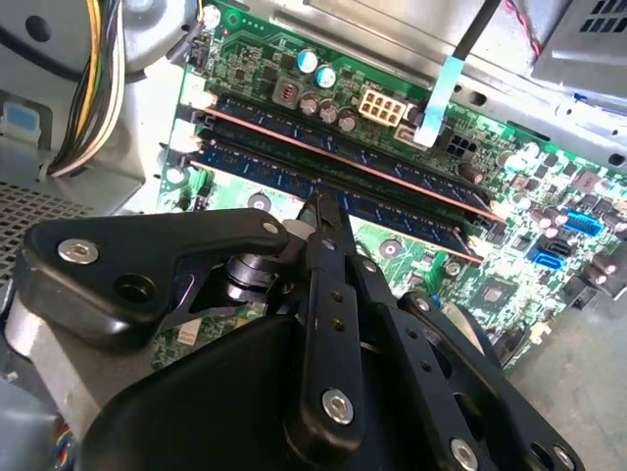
I want to know how far the spot at pixel x=416, y=317 is from the camera. (Unit: inches)
~4.4 inches
Out of the spot at pixel x=217, y=215 and the spot at pixel x=207, y=330, which one is the farther away?
The spot at pixel x=207, y=330
Which is nearest the camera out of the spot at pixel x=351, y=300 and the spot at pixel x=351, y=97?
The spot at pixel x=351, y=300
i need the depth for the spot at pixel x=45, y=109
(Unit: inches)
~7.2 inches
Is the spot at pixel x=366, y=68 in excess of 9.1 inches from the lens? True or false?
False
